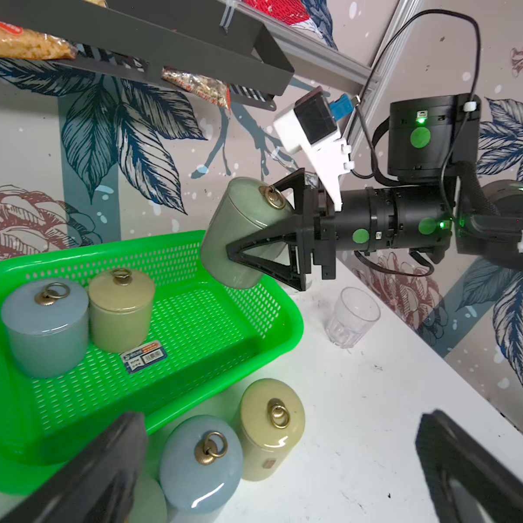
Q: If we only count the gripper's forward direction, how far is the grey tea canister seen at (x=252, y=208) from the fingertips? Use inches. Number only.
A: 7.8
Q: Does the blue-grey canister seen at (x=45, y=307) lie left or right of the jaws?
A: left
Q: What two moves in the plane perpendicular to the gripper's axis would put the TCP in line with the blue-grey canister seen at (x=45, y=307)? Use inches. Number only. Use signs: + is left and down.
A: 10.5, 4.3
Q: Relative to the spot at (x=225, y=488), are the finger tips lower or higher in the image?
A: Higher
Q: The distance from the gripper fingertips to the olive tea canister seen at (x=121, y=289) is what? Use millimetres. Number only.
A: 358
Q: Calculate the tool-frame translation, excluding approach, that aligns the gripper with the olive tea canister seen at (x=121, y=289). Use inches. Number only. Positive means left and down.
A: 8.3, 4.8
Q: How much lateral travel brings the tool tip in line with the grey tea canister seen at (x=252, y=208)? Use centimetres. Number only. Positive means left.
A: 2.9
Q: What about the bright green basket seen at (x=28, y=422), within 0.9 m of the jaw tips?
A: Yes
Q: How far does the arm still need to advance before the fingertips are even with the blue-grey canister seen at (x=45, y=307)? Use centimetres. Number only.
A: 20.7
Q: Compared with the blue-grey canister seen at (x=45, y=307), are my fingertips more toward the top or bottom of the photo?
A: Bottom
